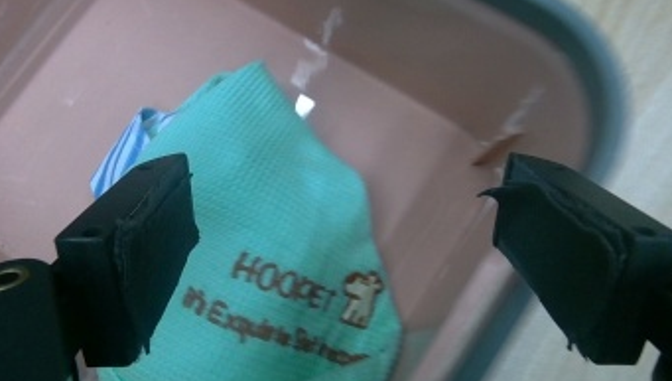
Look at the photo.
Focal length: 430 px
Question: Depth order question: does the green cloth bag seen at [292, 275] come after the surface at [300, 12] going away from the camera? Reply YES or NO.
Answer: NO.

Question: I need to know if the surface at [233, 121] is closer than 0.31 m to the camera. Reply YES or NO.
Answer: YES.

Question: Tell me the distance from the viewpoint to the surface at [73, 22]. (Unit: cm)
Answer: ~23.0 cm.

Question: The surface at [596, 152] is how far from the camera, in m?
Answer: ~0.116 m.

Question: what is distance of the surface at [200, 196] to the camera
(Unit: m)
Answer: ~0.150 m.

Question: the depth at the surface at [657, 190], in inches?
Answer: ~7.7 in.

